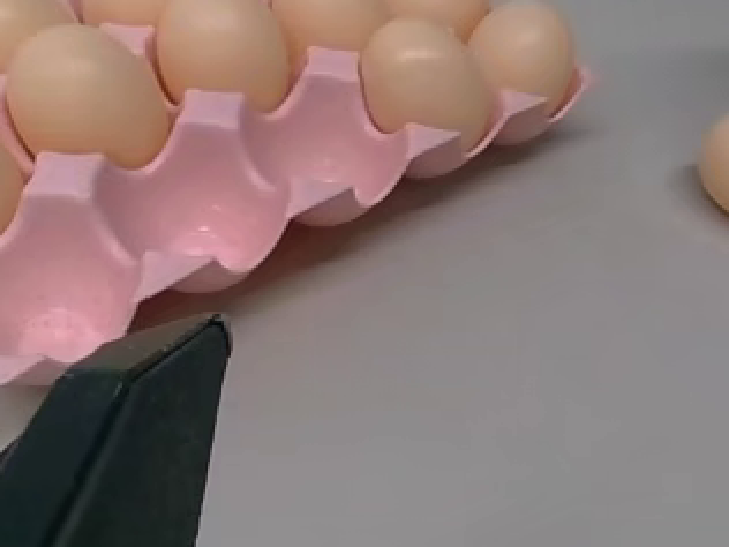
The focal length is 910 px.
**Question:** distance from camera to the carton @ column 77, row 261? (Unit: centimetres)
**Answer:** 24 centimetres.

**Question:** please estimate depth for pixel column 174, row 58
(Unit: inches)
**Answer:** 11 inches.

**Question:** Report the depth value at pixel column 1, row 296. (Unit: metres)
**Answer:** 0.24 metres.

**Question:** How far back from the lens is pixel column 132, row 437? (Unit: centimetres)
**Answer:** 7 centimetres.

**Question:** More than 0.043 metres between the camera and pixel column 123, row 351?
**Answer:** Yes.

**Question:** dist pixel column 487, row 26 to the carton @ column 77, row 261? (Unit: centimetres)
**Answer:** 16 centimetres.

